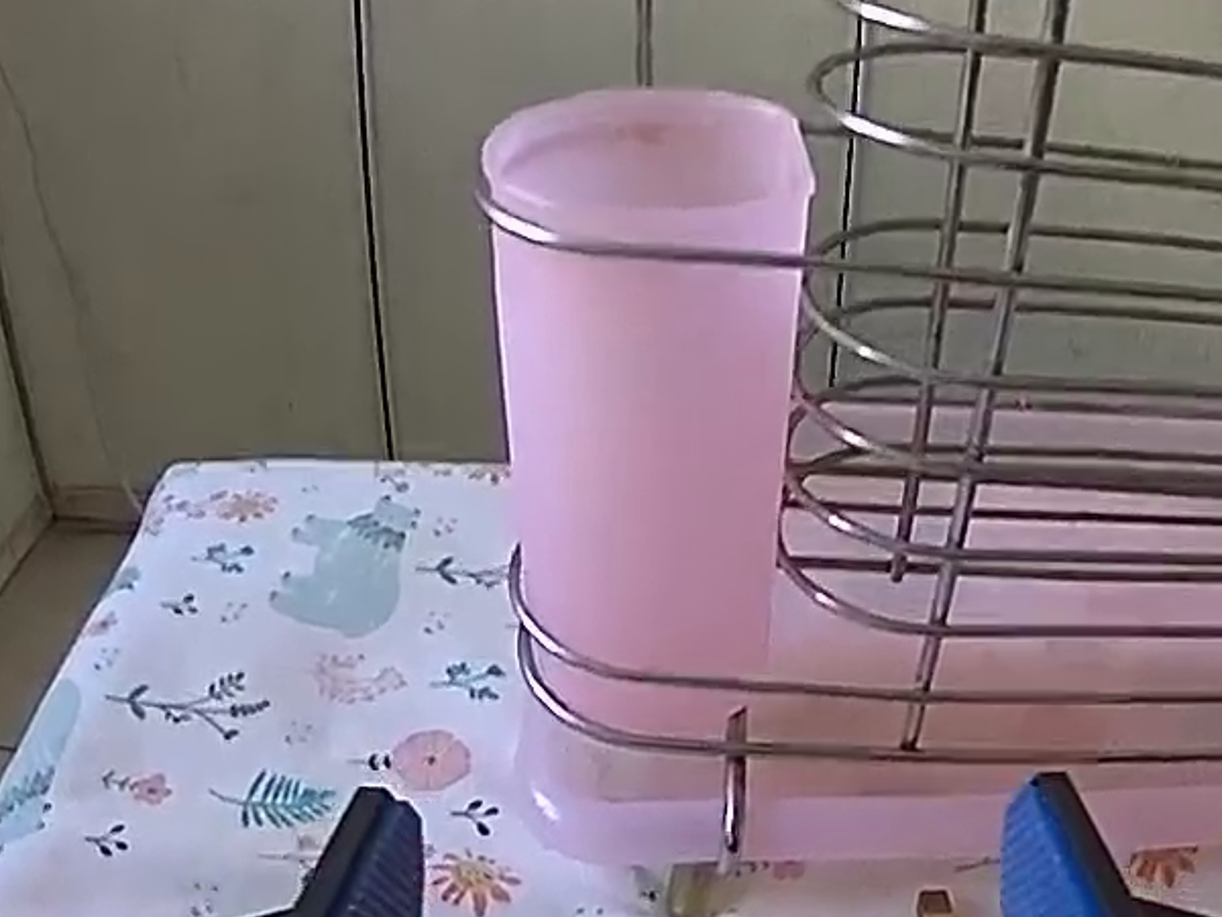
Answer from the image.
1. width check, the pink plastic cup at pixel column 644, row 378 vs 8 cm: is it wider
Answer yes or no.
No
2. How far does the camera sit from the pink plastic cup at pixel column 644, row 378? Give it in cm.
21.6 cm
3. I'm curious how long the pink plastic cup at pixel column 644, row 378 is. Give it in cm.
13.4 cm
